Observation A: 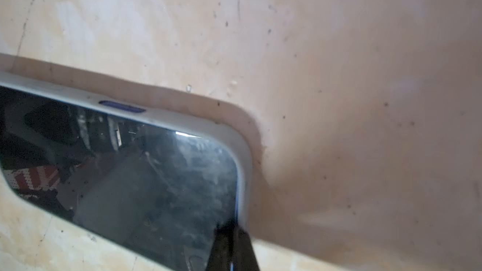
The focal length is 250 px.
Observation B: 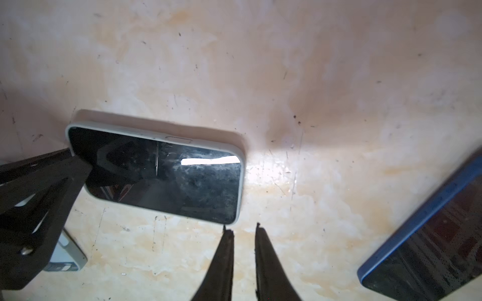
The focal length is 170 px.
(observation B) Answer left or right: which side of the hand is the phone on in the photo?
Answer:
Left.
